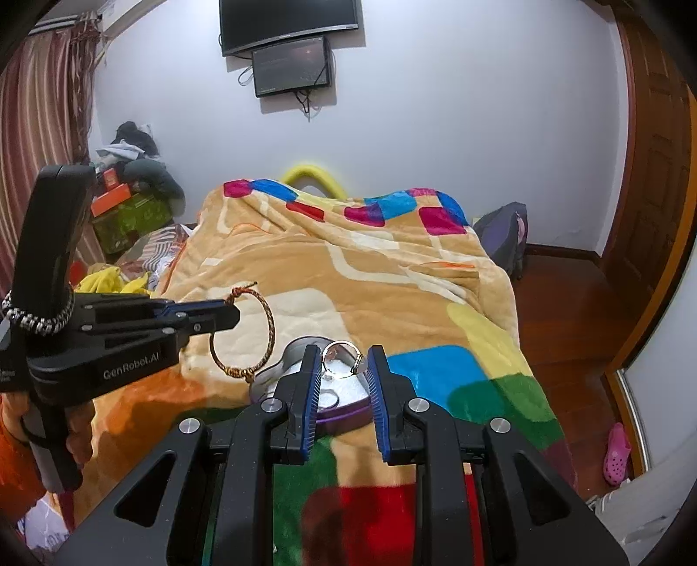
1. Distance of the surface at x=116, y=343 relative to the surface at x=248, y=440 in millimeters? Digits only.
87
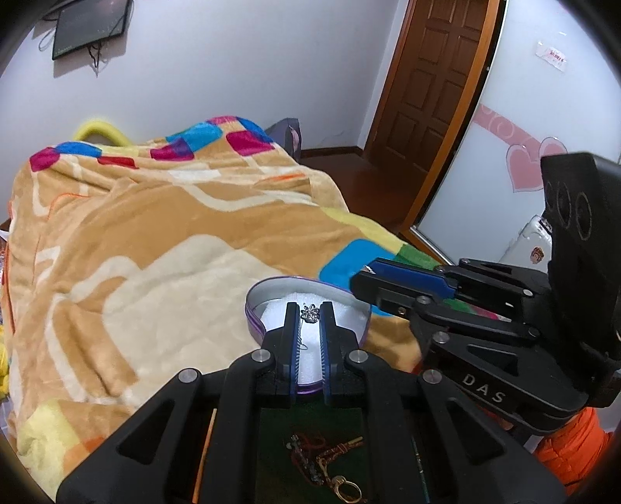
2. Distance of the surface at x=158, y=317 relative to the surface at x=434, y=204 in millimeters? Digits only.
1237
